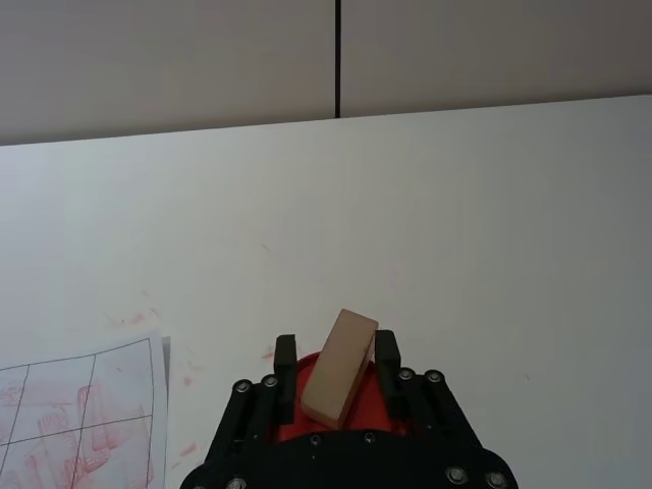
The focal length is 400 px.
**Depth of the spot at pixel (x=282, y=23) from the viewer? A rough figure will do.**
11 in

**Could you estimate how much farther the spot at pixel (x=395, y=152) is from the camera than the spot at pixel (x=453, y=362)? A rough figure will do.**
4 in

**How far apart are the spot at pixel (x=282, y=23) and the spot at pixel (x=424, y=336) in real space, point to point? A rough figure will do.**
9 in

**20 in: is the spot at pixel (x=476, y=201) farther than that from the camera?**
no

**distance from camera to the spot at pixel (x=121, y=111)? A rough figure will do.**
13 in

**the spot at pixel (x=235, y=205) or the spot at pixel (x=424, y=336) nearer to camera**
the spot at pixel (x=424, y=336)

